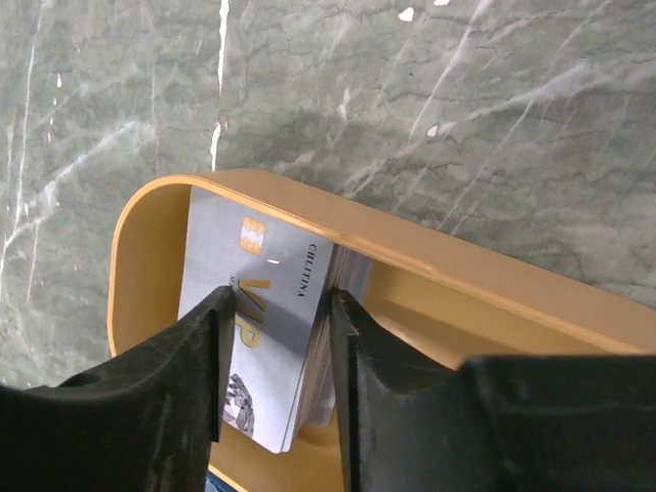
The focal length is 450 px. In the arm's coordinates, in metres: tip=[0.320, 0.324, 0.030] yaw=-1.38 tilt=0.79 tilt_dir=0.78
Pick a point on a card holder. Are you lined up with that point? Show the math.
Card holder: pixel (490, 322)
Where the gripper would land if lowered straight down: (284, 299)
Gap right in the picture ≈ 0.062 m
Gap up in the picture ≈ -0.003 m
Picture right, in the arm's axes = (cos(yaw), sin(yaw)) = (cos(-1.38), sin(-1.38)) = (0.190, -0.982)
Picture up, in the arm's axes = (-sin(yaw), cos(yaw)) = (0.982, 0.190)
Move = gap right × picture right + gap up × picture up = 0.062 × (0.190, -0.982) + (-0.003) × (0.982, 0.190) = (0.009, -0.061) m
Goal = tip + move = (0.320, 0.324) + (0.009, -0.061) = (0.329, 0.263) m
Length of the move = √(0.009² + (-0.061)²) = 0.062 m
Lined up (within 0.02 m)? 0.062 ≥ 0.02, so no
